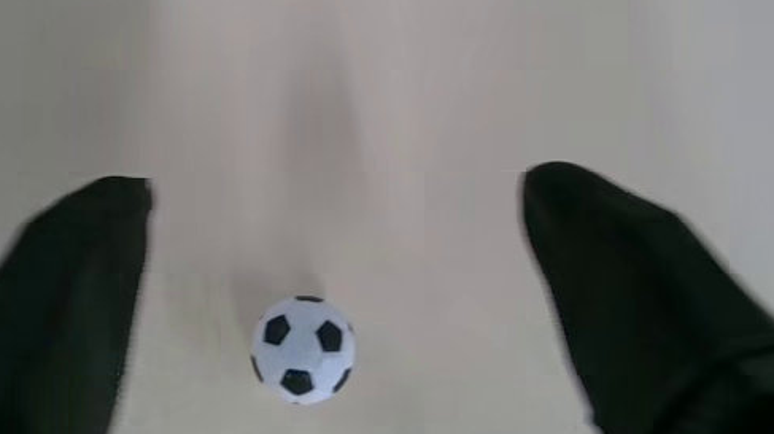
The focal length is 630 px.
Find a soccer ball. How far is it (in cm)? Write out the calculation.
Location: (304, 352)
Edges: (265, 312), (341, 388)
Span in pixels = √((341 - 265)² + (388 - 312)²) = 107 px
Real span ≈ 2.3 cm
Depth = focal length × real span / span in pixels = 630 × 2.3 / 107 = 13.5 cm
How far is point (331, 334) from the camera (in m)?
0.139
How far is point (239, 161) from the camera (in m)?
0.176
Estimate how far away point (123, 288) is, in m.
0.085
